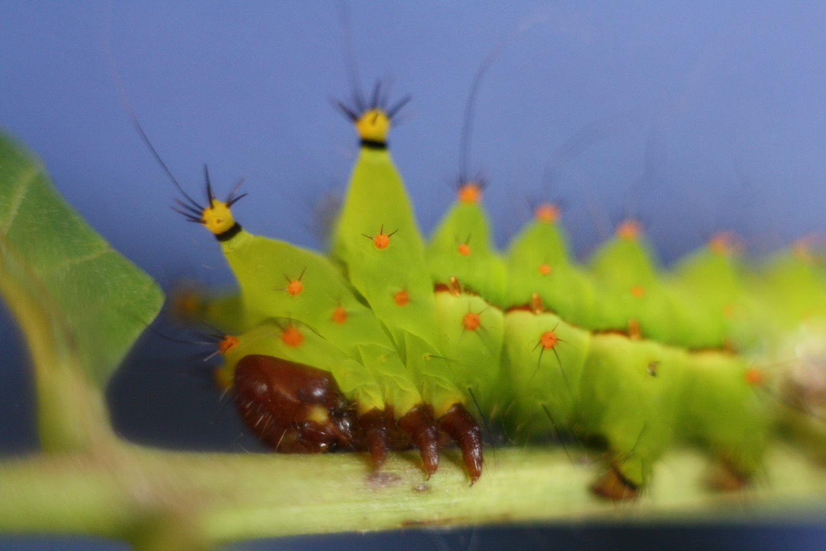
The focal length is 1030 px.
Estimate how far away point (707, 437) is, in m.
0.056
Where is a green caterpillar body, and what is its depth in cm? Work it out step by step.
Pixel: (517, 328)
Edge pixels: (239, 283), (780, 353)
Size in pixels = sqrt((780 - 239)**2 + (353 - 283)**2) = 546 px
Physical size ~ 2.7 cm
Distance from the camera = focal length * physical size / size in pixels = 1030 * 2.7 / 546 = 5.1 cm
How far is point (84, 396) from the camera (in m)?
0.041
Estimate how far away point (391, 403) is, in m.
0.048
